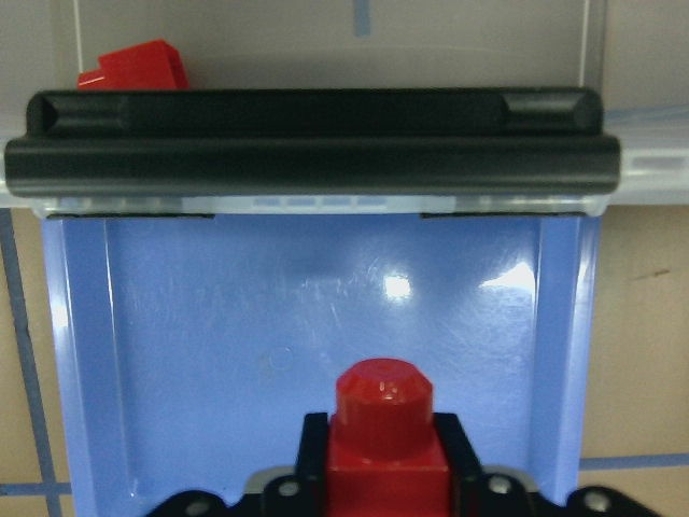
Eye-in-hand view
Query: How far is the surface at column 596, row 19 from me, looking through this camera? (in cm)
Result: around 30.0 cm
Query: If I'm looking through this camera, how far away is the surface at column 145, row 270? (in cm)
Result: around 32.7 cm
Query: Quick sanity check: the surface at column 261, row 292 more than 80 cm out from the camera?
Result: nope
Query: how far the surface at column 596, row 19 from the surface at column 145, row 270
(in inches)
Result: around 12.7 in
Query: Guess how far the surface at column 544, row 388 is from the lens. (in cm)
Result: around 33.6 cm
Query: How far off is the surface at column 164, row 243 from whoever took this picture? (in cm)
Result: around 32.4 cm
